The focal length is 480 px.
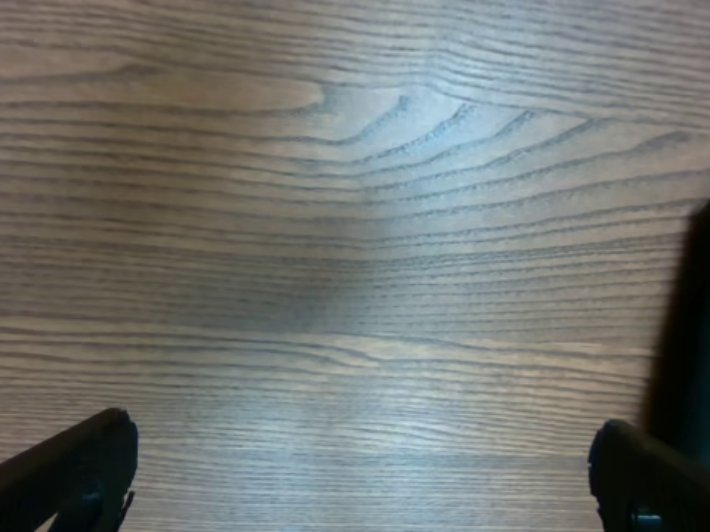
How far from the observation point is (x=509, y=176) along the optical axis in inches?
9.30

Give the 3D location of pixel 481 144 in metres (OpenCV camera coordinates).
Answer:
(0.061, -0.059, 0.231)

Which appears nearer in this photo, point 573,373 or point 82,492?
point 82,492

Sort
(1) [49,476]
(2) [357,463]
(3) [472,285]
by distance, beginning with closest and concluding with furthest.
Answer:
(1) [49,476] < (3) [472,285] < (2) [357,463]

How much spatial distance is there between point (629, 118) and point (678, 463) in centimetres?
21.1

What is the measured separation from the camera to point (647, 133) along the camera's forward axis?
0.236m

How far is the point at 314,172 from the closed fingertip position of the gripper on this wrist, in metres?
0.156

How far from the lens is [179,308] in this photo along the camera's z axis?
0.240 meters

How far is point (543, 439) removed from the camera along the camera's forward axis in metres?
0.279

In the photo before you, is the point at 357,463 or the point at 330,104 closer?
the point at 330,104

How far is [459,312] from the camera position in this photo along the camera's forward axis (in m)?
0.253

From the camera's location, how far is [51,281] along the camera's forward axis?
231 mm

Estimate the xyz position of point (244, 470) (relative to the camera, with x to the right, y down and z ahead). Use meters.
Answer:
(-0.061, 0.114, 0.267)

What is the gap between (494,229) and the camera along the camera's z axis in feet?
0.796

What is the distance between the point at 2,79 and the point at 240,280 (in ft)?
0.435

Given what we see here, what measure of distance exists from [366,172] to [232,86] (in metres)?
0.071

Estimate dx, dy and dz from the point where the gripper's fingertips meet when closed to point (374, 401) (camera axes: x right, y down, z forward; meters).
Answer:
(0.010, 0.040, 0.167)

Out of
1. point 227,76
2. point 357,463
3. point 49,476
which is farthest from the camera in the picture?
point 357,463

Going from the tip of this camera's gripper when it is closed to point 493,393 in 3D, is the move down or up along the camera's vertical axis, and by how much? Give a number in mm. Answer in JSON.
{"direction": "down", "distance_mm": 38}

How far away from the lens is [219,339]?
246 millimetres

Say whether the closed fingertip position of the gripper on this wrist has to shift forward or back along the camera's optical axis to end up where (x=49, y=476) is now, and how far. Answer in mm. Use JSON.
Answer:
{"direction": "back", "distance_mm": 24}

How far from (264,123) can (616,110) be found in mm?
171

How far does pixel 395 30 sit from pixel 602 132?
0.372 feet

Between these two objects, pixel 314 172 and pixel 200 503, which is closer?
pixel 314 172

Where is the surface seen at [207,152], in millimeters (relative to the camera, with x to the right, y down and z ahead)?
(-68, -52, 222)

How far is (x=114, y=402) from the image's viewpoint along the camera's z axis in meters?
0.250

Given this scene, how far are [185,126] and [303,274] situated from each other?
3.44 inches
